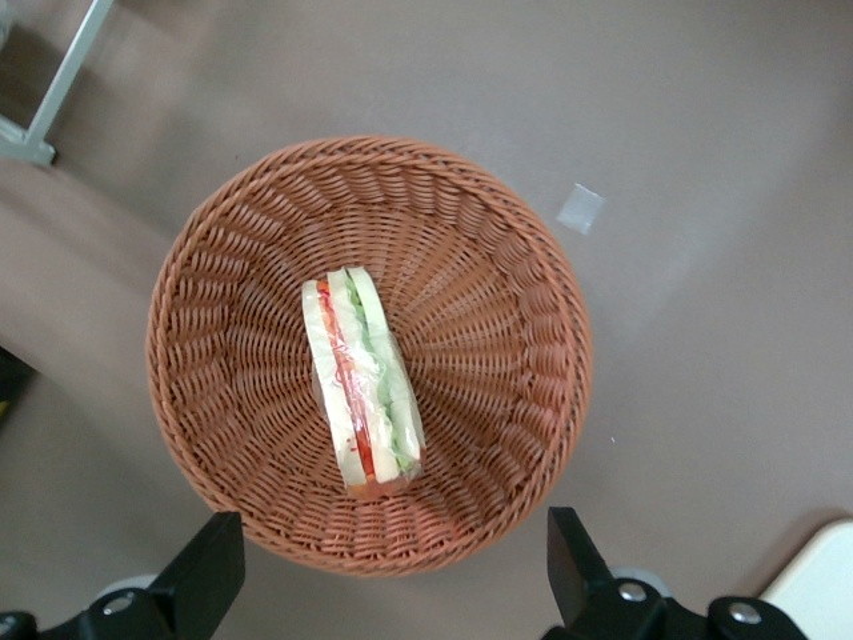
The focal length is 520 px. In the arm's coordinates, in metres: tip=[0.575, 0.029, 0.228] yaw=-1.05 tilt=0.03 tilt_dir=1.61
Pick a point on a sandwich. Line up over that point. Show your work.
Sandwich: at (360, 387)
Going straight down, the gripper lands at: (419, 354)
Error right in the picture ≈ -0.031 m
Error up in the picture ≈ -0.002 m
Picture right, in the arm's axes = (cos(yaw), sin(yaw)) = (cos(-1.05), sin(-1.05)) = (0.498, -0.867)
Picture up, in the arm's axes = (-sin(yaw), cos(yaw)) = (0.867, 0.498)
Move = error right × picture right + error up × picture up = -0.031 × (0.498, -0.867) + (-0.002) × (0.867, 0.498) = (-0.017, 0.026) m
New position = tip + move = (0.575, 0.029) + (-0.017, 0.026) = (0.558, 0.055) m
Distance to move = √((-0.017)² + 0.026²) = 0.031 m
Lined up before the move (within 0.02 m)? 0.031 ≥ 0.02, so no
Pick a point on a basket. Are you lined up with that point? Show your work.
Basket: at (533, 267)
Going straight down, the gripper lands at: (419, 354)
Error right in the picture ≈ 0.077 m
Error up in the picture ≈ 0.063 m
Picture right, in the arm's axes = (cos(yaw), sin(yaw)) = (cos(-1.05), sin(-1.05)) = (0.498, -0.867)
Picture up, in the arm's axes = (-sin(yaw), cos(yaw)) = (0.867, 0.498)
Move = error right × picture right + error up × picture up = 0.077 × (0.498, -0.867) + 0.063 × (0.867, 0.498) = (0.093, -0.035) m
New position = tip + move = (0.575, 0.029) + (0.093, -0.035) = (0.668, -0.006) m
Distance to move = √(0.093² + (-0.035)²) = 0.099 m
Lined up (within 0.02 m)? 0.099 ≥ 0.02, so no
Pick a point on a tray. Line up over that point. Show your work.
Tray: at (820, 580)
Going straight down, the gripper lands at: (419, 354)
Error right in the picture ≈ 0.313 m
Error up in the picture ≈ -0.188 m
Picture right, in the arm's axes = (cos(yaw), sin(yaw)) = (cos(-1.05), sin(-1.05)) = (0.498, -0.867)
Picture up, in the arm's axes = (-sin(yaw), cos(yaw)) = (0.867, 0.498)
Move = error right × picture right + error up × picture up = 0.313 × (0.498, -0.867) + (-0.188) × (0.867, 0.498) = (-0.007, -0.365) m
New position = tip + move = (0.575, 0.029) + (-0.007, -0.365) = (0.568, -0.336) m
Distance to move = √((-0.007)² + (-0.365)²) = 0.365 m
Lined up before the move (within 0.02 m)? 0.365 ≥ 0.02, so no
